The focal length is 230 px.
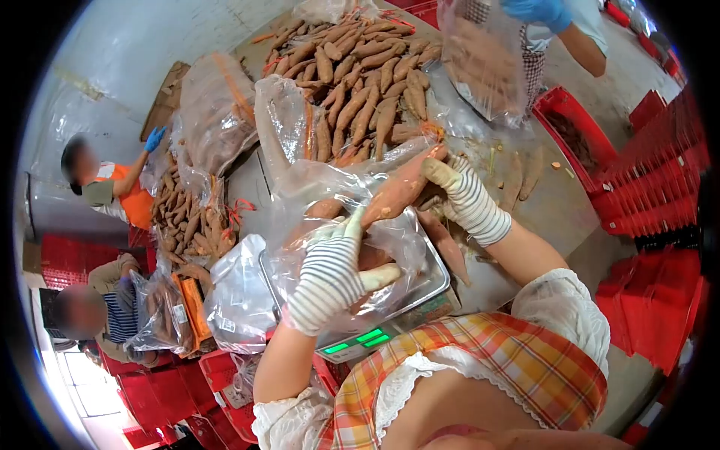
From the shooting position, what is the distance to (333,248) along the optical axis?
26.9 cm

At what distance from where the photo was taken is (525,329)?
0.19 m

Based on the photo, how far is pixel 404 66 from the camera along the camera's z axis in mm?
543

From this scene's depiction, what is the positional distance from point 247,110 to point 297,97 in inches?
6.40

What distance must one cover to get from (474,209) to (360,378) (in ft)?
0.88

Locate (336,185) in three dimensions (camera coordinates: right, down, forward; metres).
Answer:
(-0.047, -0.062, 0.370)

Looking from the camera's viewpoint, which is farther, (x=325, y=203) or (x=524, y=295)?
(x=325, y=203)

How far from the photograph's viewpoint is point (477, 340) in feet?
0.76

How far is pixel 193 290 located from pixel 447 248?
2.728 ft

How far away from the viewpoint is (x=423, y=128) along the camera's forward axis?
19.45 inches

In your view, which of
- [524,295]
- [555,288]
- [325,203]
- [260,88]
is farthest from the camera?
[260,88]

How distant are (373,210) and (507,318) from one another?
0.752ft

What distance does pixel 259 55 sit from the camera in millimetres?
816

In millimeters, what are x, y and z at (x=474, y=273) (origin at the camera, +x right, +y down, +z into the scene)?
(244, 110, 467)

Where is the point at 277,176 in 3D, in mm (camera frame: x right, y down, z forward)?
(-198, -107, 487)

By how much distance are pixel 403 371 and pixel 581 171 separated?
4.154 ft

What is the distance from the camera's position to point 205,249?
0.67 m

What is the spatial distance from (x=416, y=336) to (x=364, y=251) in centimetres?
14.9

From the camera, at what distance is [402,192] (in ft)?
0.83

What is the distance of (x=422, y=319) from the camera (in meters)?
0.44

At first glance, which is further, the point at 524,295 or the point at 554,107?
the point at 554,107

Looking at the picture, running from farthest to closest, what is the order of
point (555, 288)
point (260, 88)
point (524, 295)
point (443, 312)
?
point (260, 88) → point (443, 312) → point (524, 295) → point (555, 288)

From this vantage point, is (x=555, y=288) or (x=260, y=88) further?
(x=260, y=88)
